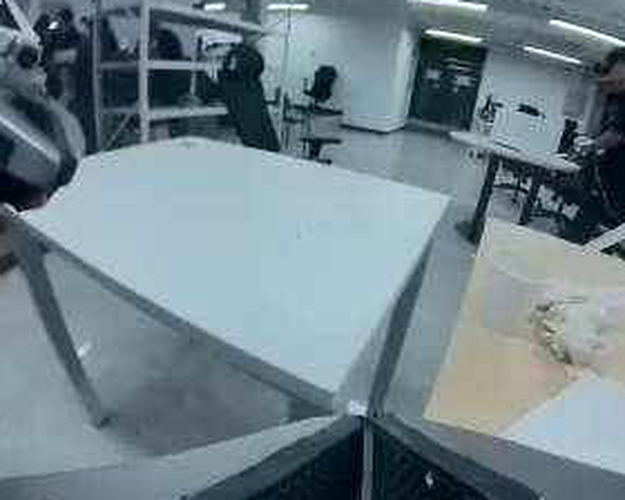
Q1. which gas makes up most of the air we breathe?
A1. nitrogen

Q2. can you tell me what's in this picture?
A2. an empty white table stands in a bright indoor workspace, with a wooden-topped surface holding a clear cup and something crumpled and white on the right, and shelves, chairs and people in the background.

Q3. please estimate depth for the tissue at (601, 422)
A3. ~7.7 inches

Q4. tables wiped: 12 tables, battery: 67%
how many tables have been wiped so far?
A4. 12 tables have been wiped so far.

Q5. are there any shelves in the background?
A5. yes, on the left

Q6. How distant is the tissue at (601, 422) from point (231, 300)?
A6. ~13.7 inches

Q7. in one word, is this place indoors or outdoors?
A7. indoors

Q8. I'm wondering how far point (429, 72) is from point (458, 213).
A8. ~142.6 inches

